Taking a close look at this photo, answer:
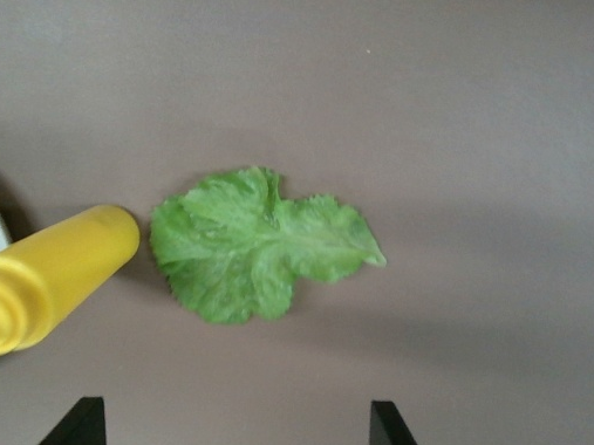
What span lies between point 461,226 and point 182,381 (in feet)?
0.824

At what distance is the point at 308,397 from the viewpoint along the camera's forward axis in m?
0.368

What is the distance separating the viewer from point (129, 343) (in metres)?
0.357

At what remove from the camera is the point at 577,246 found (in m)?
0.341

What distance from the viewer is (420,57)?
313 mm

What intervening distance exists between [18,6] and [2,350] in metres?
0.239

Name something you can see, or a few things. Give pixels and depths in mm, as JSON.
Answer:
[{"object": "leaf", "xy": [257, 244], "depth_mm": 322}]

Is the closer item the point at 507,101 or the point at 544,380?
the point at 507,101

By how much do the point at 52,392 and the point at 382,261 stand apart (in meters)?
0.298

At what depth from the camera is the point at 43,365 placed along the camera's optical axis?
36.2 cm

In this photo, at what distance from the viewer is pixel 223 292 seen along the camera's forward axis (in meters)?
0.334

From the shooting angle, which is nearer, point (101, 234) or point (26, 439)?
point (101, 234)

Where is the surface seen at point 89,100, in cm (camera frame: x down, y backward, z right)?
(-8.7, -31.7, -14.7)

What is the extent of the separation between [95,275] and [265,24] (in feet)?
0.644

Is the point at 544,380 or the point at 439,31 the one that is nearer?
the point at 439,31

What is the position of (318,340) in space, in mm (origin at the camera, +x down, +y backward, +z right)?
(93, -357, 16)

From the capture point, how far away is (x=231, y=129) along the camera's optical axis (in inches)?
12.69

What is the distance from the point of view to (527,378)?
36.4 centimetres
